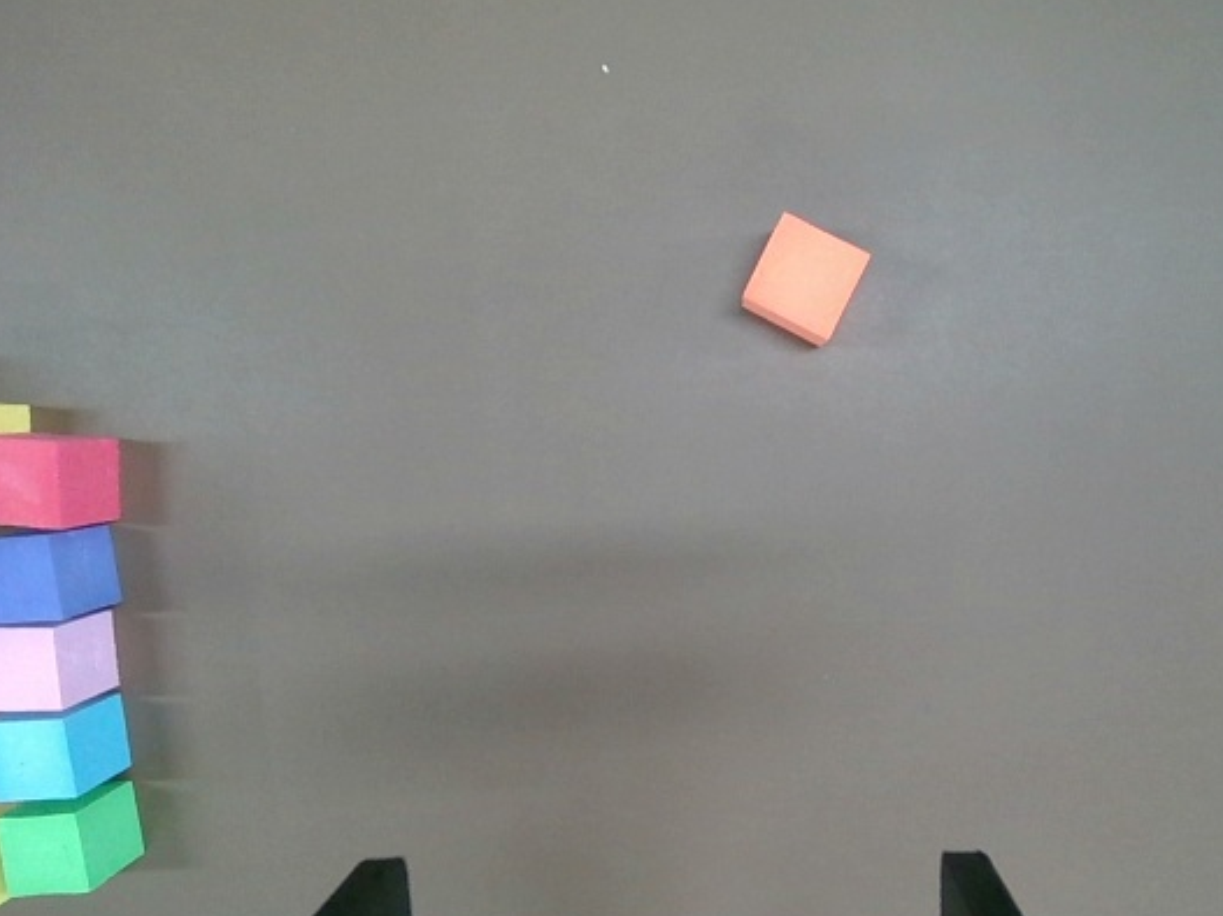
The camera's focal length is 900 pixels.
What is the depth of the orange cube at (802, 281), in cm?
55.6
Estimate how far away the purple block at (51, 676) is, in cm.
63.2
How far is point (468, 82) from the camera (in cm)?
61.1
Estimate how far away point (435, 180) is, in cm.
62.1
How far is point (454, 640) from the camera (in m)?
0.671
